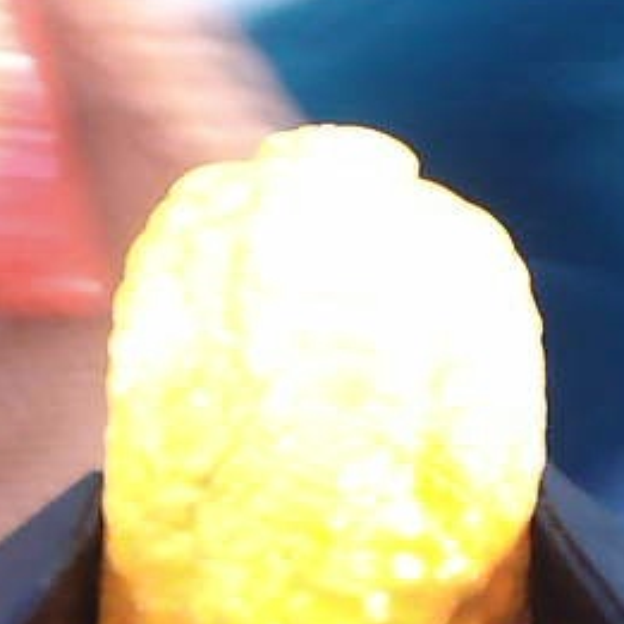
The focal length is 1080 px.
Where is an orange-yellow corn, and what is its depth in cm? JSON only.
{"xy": [328, 352], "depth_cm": 9.3}
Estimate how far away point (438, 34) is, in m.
0.310
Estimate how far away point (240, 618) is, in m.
0.091
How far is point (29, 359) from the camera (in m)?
0.247
